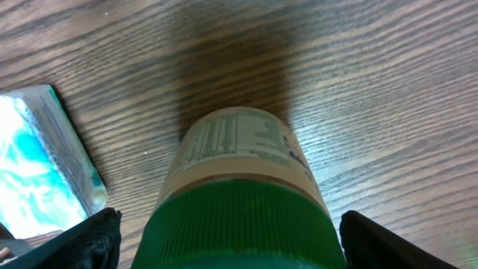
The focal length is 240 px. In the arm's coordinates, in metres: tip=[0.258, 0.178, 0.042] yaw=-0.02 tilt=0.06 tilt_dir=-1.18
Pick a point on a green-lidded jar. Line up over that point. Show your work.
Green-lidded jar: at (240, 217)
Where the gripper would land: (235, 154)
Error right in the image ≈ 0.000 m
Error up in the image ≈ 0.027 m (measured parallel to the ground, though from here the point appears below the landing spot)
Image right, in the arm's axes = (cos(yaw), sin(yaw)) = (cos(-0.02), sin(-0.02)) = (1.000, -0.020)
Image up, in the arm's axes = (-sin(yaw), cos(yaw)) = (0.020, 1.000)
Move = error right × image right + error up × image up = 0.000 × (1.000, -0.020) + 0.027 × (0.020, 1.000) = (0.001, 0.027) m
New position = tip + move = (0.258, 0.178) + (0.001, 0.027) = (0.259, 0.205) m
Length of the move = √(0.001² + 0.027²) = 0.027 m
Lined up already (within 0.02 m)? 0.027 ≥ 0.02, so no
